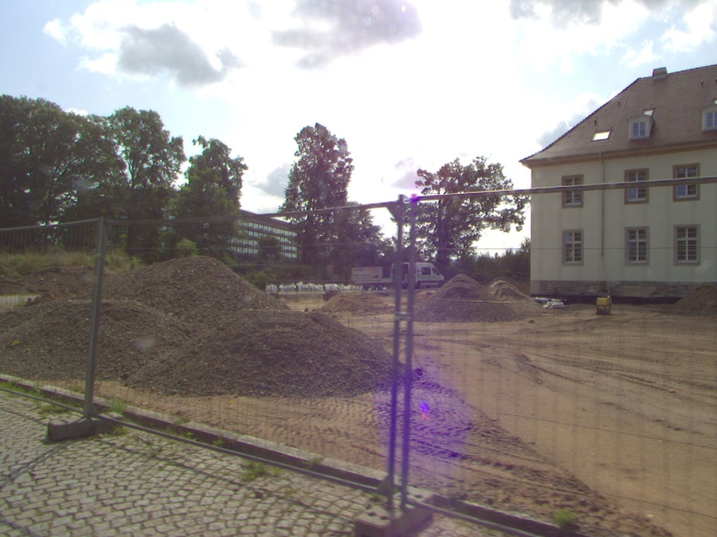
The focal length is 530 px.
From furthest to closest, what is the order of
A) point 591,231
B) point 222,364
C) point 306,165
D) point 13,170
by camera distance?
point 13,170 → point 306,165 → point 591,231 → point 222,364

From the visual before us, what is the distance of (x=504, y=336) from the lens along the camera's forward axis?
16.7 meters

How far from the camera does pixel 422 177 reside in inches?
3072

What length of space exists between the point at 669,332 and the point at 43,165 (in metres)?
89.5

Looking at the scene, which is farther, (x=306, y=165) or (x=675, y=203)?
(x=306, y=165)

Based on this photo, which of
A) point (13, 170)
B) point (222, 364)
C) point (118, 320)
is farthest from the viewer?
point (13, 170)

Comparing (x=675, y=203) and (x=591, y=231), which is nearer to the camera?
(x=675, y=203)

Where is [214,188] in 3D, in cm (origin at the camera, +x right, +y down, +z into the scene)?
(-2008, -1096, 7788)

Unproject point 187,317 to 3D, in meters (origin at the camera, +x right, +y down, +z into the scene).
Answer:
(-3.61, 1.01, 11.83)

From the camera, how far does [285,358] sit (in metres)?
9.06

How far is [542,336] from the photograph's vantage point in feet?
55.0

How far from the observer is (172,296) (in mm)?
12473

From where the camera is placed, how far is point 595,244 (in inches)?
1388

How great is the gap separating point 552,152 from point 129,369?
3473cm

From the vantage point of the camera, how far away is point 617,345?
48.5 feet

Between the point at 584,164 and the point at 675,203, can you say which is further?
the point at 584,164

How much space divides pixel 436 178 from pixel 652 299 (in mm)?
46372

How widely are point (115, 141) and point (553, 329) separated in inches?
3175

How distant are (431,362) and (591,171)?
95.8 feet

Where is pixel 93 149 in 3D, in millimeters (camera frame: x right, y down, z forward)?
(-38716, -16878, 83087)

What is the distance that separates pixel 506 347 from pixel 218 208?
228 feet

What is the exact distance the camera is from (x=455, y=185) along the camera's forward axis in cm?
6395

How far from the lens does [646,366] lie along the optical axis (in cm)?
1096
